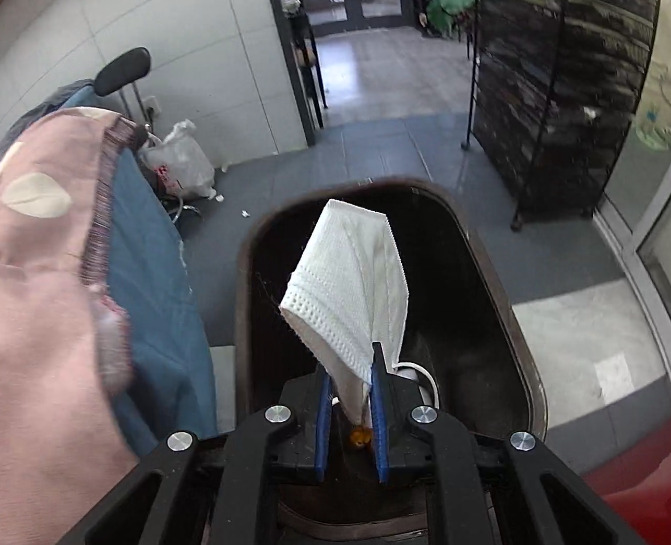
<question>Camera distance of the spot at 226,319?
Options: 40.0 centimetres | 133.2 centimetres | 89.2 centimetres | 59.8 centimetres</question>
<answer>89.2 centimetres</answer>
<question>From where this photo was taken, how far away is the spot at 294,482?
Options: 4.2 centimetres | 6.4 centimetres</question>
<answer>6.4 centimetres</answer>
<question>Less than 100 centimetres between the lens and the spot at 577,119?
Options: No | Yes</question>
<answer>Yes</answer>
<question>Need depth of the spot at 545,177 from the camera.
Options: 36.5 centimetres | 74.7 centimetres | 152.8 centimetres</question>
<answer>74.7 centimetres</answer>
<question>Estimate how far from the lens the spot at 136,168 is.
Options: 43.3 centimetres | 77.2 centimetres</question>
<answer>43.3 centimetres</answer>
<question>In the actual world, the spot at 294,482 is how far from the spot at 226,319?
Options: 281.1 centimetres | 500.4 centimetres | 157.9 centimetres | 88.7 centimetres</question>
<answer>88.7 centimetres</answer>
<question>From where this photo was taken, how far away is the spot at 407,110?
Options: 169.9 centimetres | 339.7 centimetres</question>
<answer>169.9 centimetres</answer>
